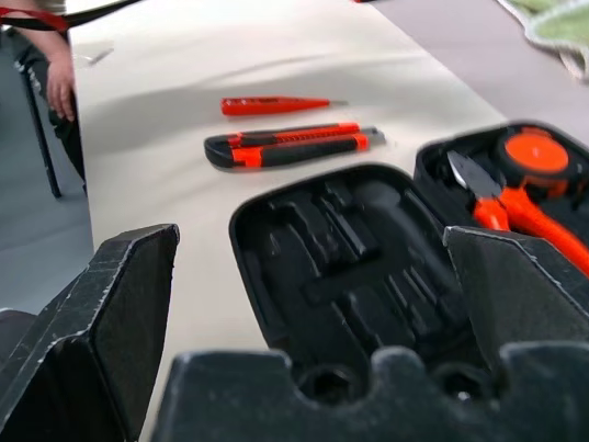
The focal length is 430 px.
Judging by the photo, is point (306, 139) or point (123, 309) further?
point (306, 139)

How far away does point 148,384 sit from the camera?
0.243 feet

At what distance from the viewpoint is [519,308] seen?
2.90 inches

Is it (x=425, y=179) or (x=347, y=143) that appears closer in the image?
(x=425, y=179)

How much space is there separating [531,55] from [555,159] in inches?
9.66

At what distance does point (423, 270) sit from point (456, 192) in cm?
7.7

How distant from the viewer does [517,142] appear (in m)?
0.344

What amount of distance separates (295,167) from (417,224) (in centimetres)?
11.9

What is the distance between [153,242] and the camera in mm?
84

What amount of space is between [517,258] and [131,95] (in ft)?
1.425

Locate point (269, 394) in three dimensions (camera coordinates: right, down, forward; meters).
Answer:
(-0.003, 0.018, 0.046)

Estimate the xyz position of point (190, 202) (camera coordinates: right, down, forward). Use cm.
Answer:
(-8.0, -1.5, 33.9)

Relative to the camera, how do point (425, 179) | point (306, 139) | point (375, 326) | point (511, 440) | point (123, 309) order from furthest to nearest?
1. point (306, 139)
2. point (425, 179)
3. point (375, 326)
4. point (123, 309)
5. point (511, 440)

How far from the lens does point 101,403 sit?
6.0 cm

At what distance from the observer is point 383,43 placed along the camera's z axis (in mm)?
521

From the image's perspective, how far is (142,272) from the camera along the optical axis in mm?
75

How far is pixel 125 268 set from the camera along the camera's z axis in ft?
0.225

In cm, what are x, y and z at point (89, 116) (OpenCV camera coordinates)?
(-19.4, -9.9, 41.2)

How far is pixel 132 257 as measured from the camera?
0.235ft

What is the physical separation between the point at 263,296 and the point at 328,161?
0.159 m

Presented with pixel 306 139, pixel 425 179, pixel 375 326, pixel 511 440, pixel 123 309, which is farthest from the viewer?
pixel 306 139

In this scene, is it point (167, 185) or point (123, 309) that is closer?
point (123, 309)

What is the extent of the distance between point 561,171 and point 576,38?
0.268 m
